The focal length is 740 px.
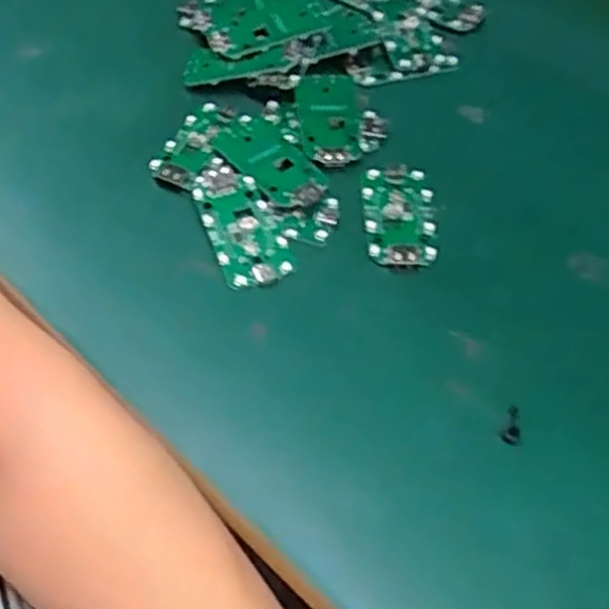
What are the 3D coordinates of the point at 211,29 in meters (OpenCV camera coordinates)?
(-0.051, -0.147, 0.411)

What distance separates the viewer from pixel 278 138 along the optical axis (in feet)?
1.220

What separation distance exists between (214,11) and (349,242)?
0.172 metres

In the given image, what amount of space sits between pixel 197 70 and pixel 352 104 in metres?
0.084

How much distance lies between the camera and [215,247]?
0.328 m

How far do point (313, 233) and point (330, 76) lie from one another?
105 mm

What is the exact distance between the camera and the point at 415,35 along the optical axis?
422 mm

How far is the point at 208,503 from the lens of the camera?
0.260 meters

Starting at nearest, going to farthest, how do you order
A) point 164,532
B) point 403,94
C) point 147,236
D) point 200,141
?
point 164,532
point 147,236
point 200,141
point 403,94

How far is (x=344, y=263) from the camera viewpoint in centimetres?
33.5

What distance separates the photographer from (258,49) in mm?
397

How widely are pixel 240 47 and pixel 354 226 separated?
127 millimetres

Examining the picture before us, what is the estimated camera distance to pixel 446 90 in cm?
40.6

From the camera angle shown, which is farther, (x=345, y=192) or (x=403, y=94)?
(x=403, y=94)

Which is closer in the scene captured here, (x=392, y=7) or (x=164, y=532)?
(x=164, y=532)

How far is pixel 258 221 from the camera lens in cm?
33.7

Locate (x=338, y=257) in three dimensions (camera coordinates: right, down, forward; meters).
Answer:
(0.015, -0.021, 0.337)

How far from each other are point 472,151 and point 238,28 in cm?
14.4

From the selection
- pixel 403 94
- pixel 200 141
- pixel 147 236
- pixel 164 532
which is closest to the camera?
pixel 164 532

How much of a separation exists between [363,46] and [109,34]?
14.7 centimetres

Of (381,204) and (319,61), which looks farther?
(319,61)

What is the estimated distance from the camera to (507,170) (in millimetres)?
441

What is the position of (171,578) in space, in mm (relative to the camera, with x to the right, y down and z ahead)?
(-44, 90, 234)
